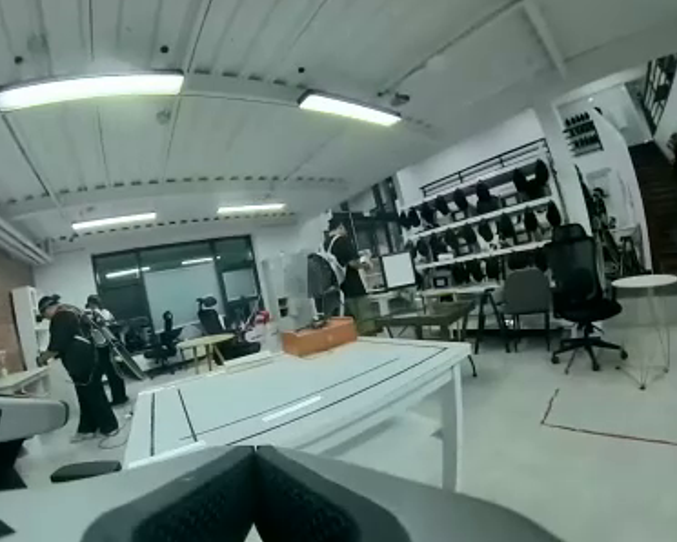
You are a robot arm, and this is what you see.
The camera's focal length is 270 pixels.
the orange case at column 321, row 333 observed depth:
0.95 metres
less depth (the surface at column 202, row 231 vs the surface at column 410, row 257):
the surface at column 410, row 257
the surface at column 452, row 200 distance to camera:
3.53 metres
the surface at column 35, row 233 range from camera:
2.84 metres
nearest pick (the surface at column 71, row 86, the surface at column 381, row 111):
the surface at column 71, row 86
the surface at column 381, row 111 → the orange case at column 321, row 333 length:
2.56 metres
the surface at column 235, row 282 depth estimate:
4.85 metres
